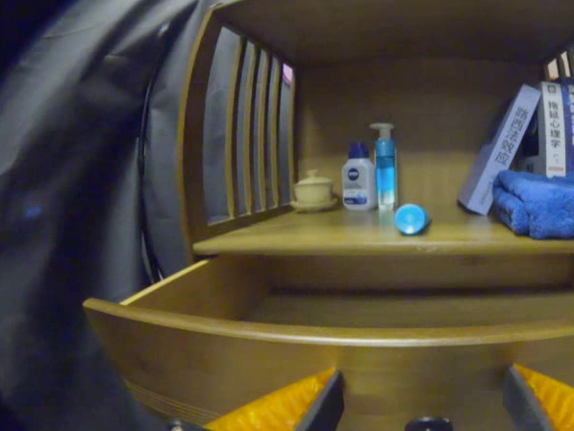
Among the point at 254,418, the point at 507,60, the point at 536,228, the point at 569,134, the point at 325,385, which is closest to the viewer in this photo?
the point at 254,418

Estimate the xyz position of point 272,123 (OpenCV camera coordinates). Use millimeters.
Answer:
(-41, -197, 585)

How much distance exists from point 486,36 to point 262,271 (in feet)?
1.956

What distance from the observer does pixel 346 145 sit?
2.110 ft

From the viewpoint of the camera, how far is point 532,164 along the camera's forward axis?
0.399 metres

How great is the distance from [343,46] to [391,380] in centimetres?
62.7

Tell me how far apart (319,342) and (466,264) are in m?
0.337

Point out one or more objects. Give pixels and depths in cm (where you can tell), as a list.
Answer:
- curved-front wooden drawer [418, 360]: 11.9 cm
- small tan lidded cup [313, 190]: 57.1 cm
- clear blue pump bottle [385, 165]

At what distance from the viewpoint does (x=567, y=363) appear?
88 mm

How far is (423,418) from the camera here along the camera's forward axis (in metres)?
0.119

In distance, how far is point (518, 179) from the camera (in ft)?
0.928

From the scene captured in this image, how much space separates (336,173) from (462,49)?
39.4 cm

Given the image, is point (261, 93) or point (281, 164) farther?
point (281, 164)

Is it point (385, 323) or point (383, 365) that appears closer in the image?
point (383, 365)

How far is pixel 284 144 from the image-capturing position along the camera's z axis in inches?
26.13

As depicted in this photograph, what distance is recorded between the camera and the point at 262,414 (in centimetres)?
9.6

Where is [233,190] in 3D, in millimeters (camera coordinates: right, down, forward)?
(-82, -42, 463)

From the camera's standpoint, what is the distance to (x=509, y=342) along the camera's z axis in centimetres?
10.2
